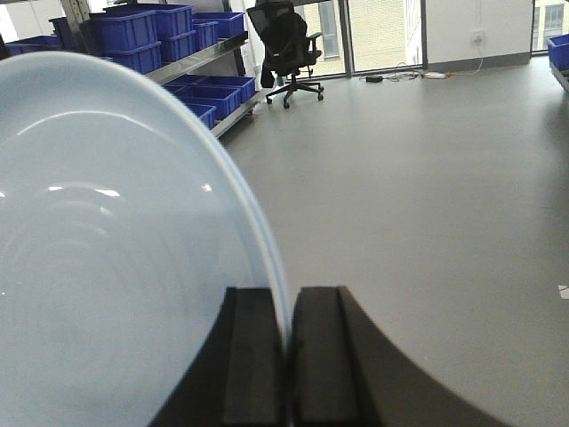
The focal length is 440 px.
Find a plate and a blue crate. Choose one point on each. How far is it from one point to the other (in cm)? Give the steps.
Plate: at (131, 218), depth ≈ 16.0 cm
Blue crate: at (125, 31), depth ≈ 228.0 cm
Gap in the image plane ≈ 115.3 cm
Depth gap = 228.0 − 16.0 = 212.0 cm
Straight-line distance = √(gap in the image plane² + depth gap²) = √(115.3² + 212.0²) = 241.3 cm
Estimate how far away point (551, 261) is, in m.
1.60
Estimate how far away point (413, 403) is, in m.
0.07
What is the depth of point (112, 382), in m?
0.16
